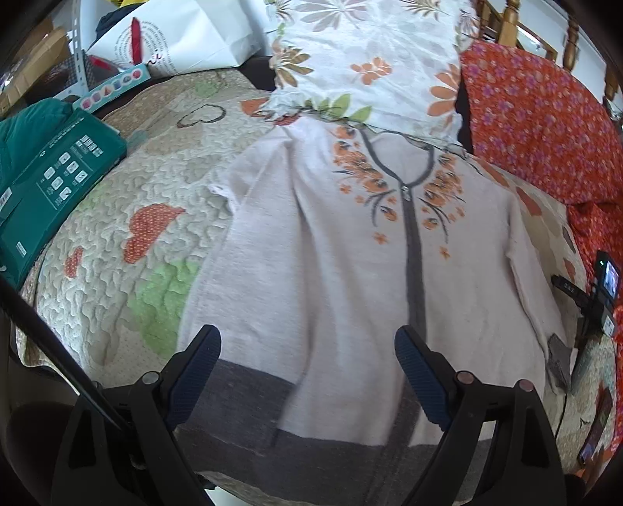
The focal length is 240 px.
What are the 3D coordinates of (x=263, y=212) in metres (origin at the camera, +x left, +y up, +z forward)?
(0.049, 0.052, 0.253)

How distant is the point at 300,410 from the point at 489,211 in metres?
0.39

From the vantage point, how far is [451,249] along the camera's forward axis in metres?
0.26

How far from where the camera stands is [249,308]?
0.20 meters

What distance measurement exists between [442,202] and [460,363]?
0.23 m

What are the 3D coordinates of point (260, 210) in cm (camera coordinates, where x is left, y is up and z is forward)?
(5.2, 5.5, 25.3)

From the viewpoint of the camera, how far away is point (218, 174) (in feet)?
0.99

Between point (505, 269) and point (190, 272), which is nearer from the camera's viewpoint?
point (190, 272)

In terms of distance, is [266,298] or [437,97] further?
[437,97]

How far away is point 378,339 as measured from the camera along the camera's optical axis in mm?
199

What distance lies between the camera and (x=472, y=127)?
417 millimetres

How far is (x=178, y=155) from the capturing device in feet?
1.06

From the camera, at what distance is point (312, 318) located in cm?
20.7

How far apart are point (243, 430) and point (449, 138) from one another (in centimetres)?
60.9

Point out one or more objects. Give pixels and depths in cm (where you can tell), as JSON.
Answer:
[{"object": "green box", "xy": [51, 187]}, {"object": "quilted bedspread", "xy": [129, 217], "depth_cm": 24.7}, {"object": "small pale pink zip cardigan", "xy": [343, 272], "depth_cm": 23.7}, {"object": "floral white pillow", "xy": [370, 65], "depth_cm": 33.8}, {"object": "white bag", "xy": [175, 35]}]

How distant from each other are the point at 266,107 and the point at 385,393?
508 millimetres

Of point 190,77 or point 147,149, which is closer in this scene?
point 147,149

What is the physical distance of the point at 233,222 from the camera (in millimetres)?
238
